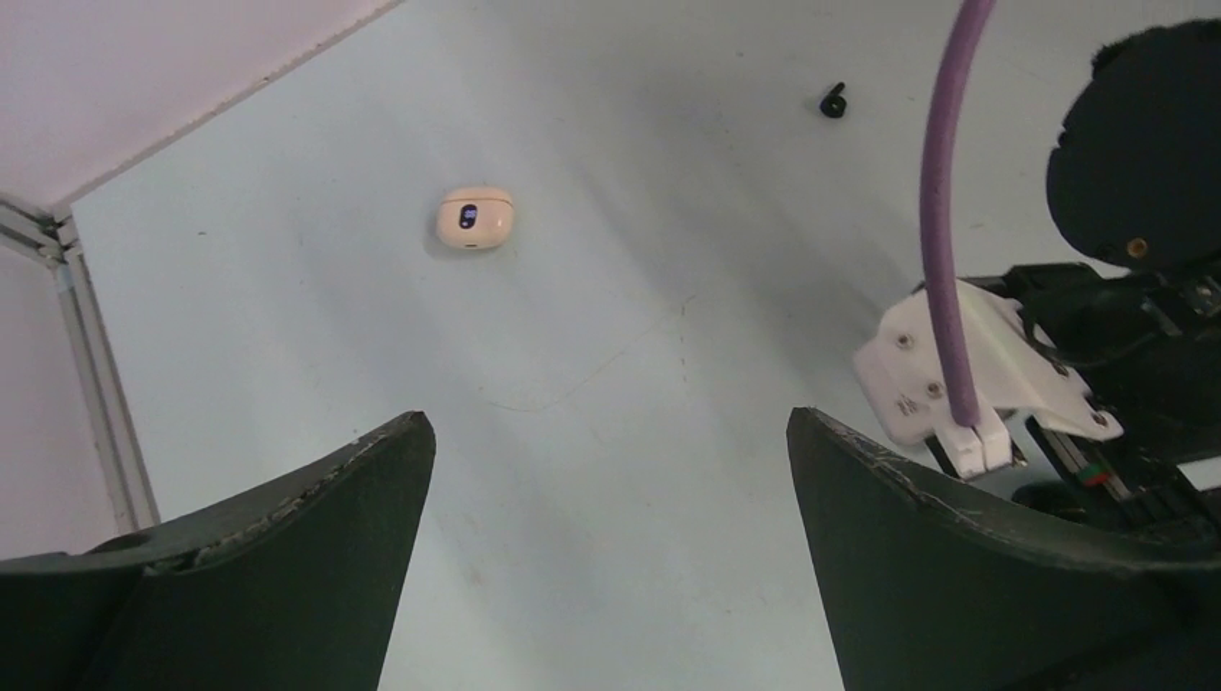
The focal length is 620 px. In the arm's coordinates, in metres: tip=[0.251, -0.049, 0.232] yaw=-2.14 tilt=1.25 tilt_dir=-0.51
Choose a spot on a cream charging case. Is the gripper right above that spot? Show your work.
Cream charging case: at (477, 208)
Where the gripper would land: (683, 520)
Error right in the picture ≈ -0.130 m
Error up in the picture ≈ 0.209 m
Picture right, in the arm's axes = (cos(yaw), sin(yaw)) = (cos(-2.14), sin(-2.14)) = (-0.539, -0.842)
Picture up, in the arm's axes = (-sin(yaw), cos(yaw)) = (0.842, -0.539)
Move = error right · picture right + error up · picture up = -0.130 · (-0.539, -0.842) + 0.209 · (0.842, -0.539) = (0.246, -0.003) m
Goal = tip + move = (0.251, -0.049) + (0.246, -0.003) = (0.497, -0.052) m
Distance to move = √(0.246² + (-0.003)²) = 0.246 m
Lined up (within 0.02 m)? 0.246 ≥ 0.02, so no
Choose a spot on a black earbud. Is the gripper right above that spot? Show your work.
Black earbud: at (832, 107)
Where the gripper would land: (683, 520)
Error right in the picture ≈ 0.117 m
Error up in the picture ≈ 0.274 m
Picture right, in the arm's axes = (cos(yaw), sin(yaw)) = (cos(-2.14), sin(-2.14)) = (-0.539, -0.842)
Picture up, in the arm's axes = (-sin(yaw), cos(yaw)) = (0.842, -0.539)
Move = error right · picture right + error up · picture up = 0.117 · (-0.539, -0.842) + 0.274 · (0.842, -0.539) = (0.168, -0.246) m
Goal = tip + move = (0.251, -0.049) + (0.168, -0.246) = (0.419, -0.295) m
Distance to move = √(0.168² + (-0.246)²) = 0.298 m
Lined up (within 0.02 m)? 0.298 ≥ 0.02, so no
